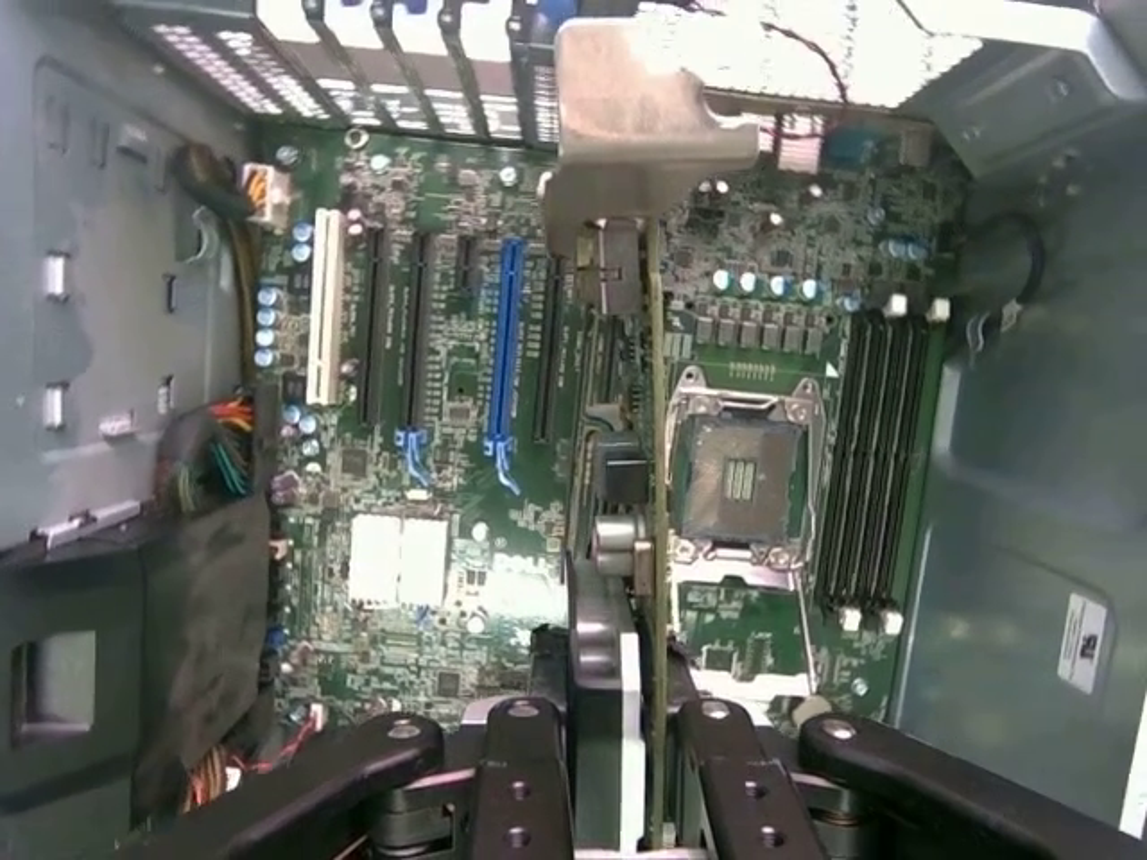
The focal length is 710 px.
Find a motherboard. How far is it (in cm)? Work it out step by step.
Position in the image: (443, 366)
Endpoints: (281, 425), (926, 430)
Span in the image = sqrt((926 - 281)^2 + (430 - 425)^2) = 645 px
Physical span: about 30.4 cm
Depth = focal length * physical span / span in the image = 710 * 30.4 / 645 = 33.5 cm
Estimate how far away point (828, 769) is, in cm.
9.5
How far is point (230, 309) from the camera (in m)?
0.312
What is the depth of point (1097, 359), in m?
0.234
